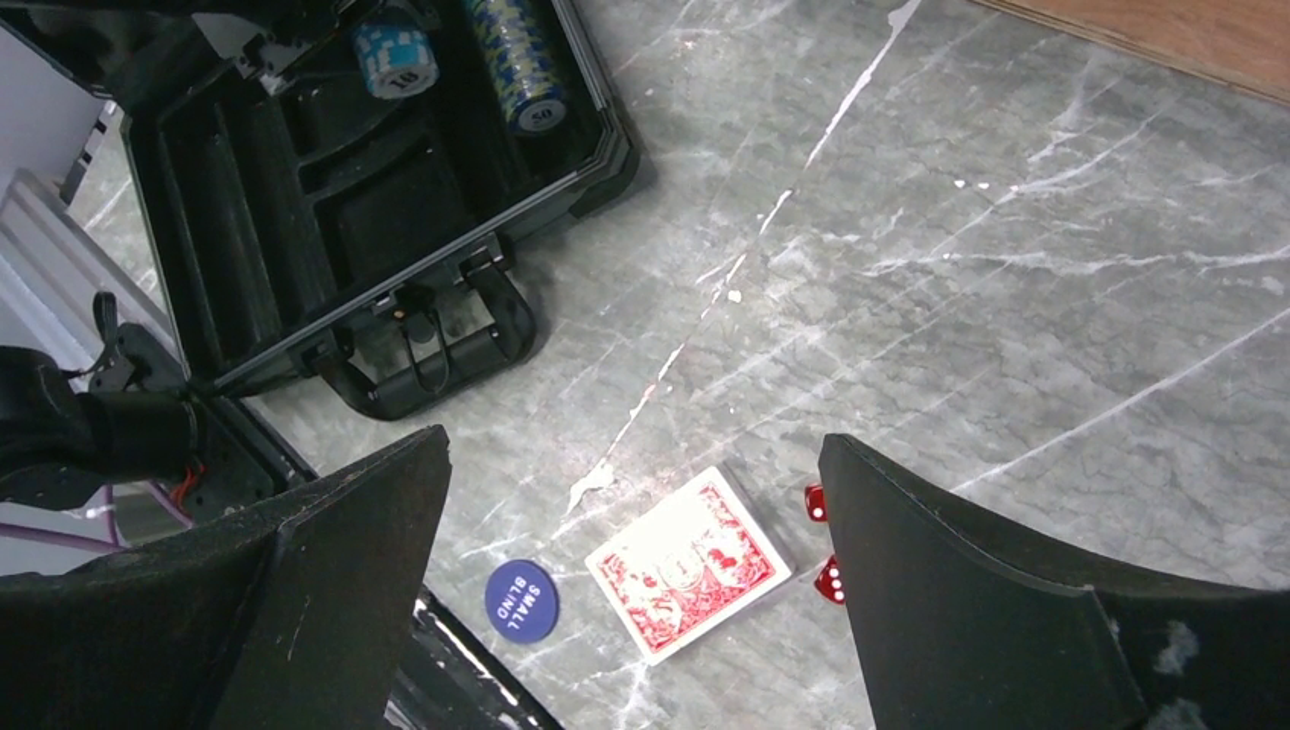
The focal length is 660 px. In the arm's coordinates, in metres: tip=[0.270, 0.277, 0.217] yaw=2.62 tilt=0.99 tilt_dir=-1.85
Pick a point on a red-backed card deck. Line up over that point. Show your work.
Red-backed card deck: at (691, 563)
Where the gripper would land: (786, 427)
Error right in the picture ≈ -0.046 m
Error up in the picture ≈ -0.068 m
Picture right, in the arm's axes = (cos(yaw), sin(yaw)) = (cos(2.62), sin(2.62)) = (-0.867, 0.498)
Picture up, in the arm's axes = (-sin(yaw), cos(yaw)) = (-0.498, -0.867)
Move = error right × picture right + error up × picture up = -0.046 × (-0.867, 0.498) + (-0.068) × (-0.498, -0.867) = (0.074, 0.036) m
New position = tip + move = (0.270, 0.277) + (0.074, 0.036) = (0.344, 0.313) m
Length of the move = √(0.074² + 0.036²) = 0.082 m
Lined up to begin with (within 0.02 m)? 0.082 ≥ 0.02, so no
